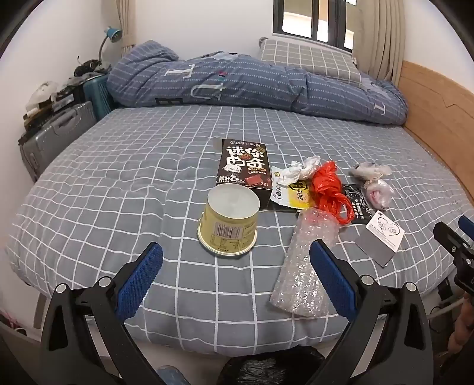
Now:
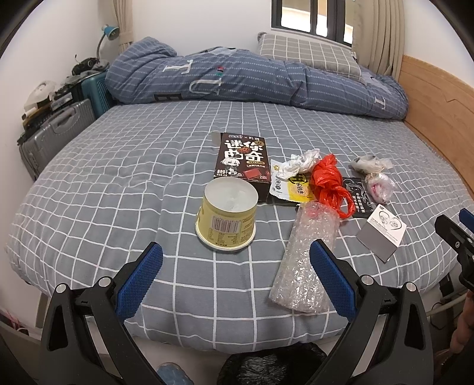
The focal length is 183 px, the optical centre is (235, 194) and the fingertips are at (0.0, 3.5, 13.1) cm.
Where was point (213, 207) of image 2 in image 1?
[216, 213]
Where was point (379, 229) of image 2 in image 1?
[378, 234]
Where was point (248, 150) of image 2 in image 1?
[249, 157]
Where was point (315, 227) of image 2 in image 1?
[315, 234]
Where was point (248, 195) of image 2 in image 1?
[249, 202]
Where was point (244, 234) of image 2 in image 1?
[246, 240]
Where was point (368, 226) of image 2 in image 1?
[367, 232]
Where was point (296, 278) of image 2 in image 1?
[297, 283]
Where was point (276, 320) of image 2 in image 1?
[276, 324]
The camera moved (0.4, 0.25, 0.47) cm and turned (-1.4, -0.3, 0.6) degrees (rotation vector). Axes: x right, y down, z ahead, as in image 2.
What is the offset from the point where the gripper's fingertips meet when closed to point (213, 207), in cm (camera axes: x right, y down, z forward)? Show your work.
Same point in image 1: (216, 213)
Lens distortion: small
With the camera's turn undone = (216, 213) rotated by (1.4, 0.3, -0.6) degrees = (217, 209)
Disparity in x = 217 - 213 = 4 px, too small to triangulate
Depth by eye ≈ 20.0 cm
Right of the camera = (x - centre x) × depth / focal length = (213 - 235) × 20.0 / 183 = -2.4 cm
Down from the camera = (y - centre y) × depth / focal length = (207 - 194) × 20.0 / 183 = 1.4 cm
Offset = (right, down, depth) - fingertips = (-2.4, 1.4, 20.0) - (0.0, 3.5, 13.1) = (-2.4, -2.1, 6.9) cm
Between the fingers? no
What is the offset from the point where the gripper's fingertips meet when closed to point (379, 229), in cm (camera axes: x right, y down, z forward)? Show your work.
Same point in image 1: (378, 234)
Lens distortion: too large to triangulate
Depth by eye ≈ 20.4 cm
Right of the camera ≈ 21.4 cm
Down from the camera ≈ 5.1 cm
Offset = (right, down, depth) - fingertips = (21.4, 5.1, 20.4) - (0.0, 3.5, 13.1) = (21.4, 1.6, 7.3) cm
Between the fingers? no
